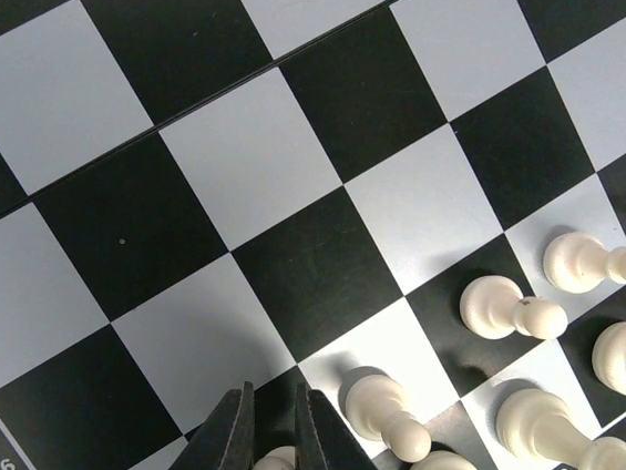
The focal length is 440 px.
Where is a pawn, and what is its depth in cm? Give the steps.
Position in the image: (494, 306)
Endpoints: (460, 307), (561, 307)
Size in the image = 561 - 460 = 101 px
Real size: about 2.3 cm
Depth = focal length * real size / size in the image = 440 * 2.3 / 101 = 10.0 cm
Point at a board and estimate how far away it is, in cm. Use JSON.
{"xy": [184, 198], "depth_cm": 9.9}
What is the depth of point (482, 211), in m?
0.110
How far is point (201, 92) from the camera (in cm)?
9.8
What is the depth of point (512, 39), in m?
0.109
